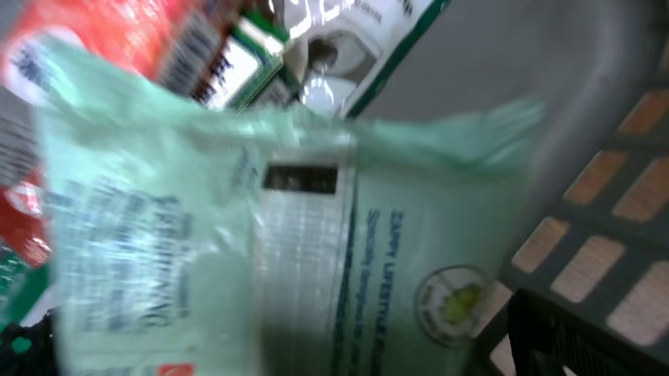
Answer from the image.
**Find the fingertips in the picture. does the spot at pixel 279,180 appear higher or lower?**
In the picture, the spot at pixel 279,180 appears higher than the fingertips.

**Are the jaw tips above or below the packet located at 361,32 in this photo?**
In the photo, the jaw tips are below the packet located at 361,32.

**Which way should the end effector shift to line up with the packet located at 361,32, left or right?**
For alignment with the packet located at 361,32, the direction of travel is right.

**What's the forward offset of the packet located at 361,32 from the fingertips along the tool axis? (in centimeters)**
Looking down the gripper's axis, the fingertips are behind the packet located at 361,32 by 8cm.

